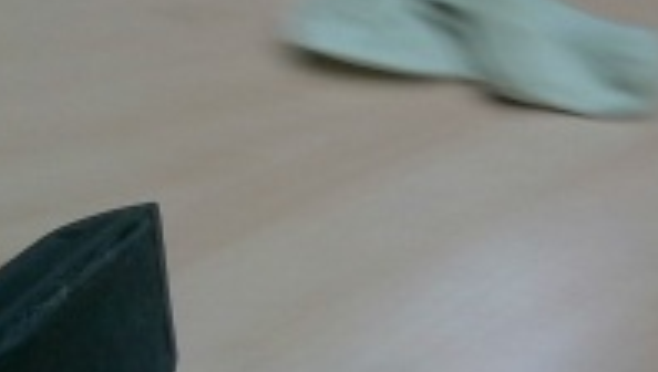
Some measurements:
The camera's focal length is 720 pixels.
<question>At what distance from the camera does the surface at (274, 234) appear, in mm?</question>
<answer>207 millimeters</answer>
<question>The surface at (649, 157) is how far from the camera, in mm?</question>
<answer>234 millimeters</answer>
<question>In this picture, how far from the camera is the surface at (240, 227), in mm?</question>
<answer>209 millimeters</answer>
<question>i need the depth for the surface at (367, 137)
[mm]</question>
<answer>240 millimeters</answer>
<question>distance camera the surface at (287, 187)
[mm]</question>
<answer>222 millimeters</answer>
<question>distance camera the surface at (343, 297)
[mm]</question>
<answer>189 millimeters</answer>
<question>Estimate how far from the lens the surface at (68, 217) is. [mm]</question>
<answer>213 millimeters</answer>
<question>Find the real distance, not the image one, between the surface at (649, 157) and the surface at (240, 227). [mm]</question>
<answer>138 millimeters</answer>
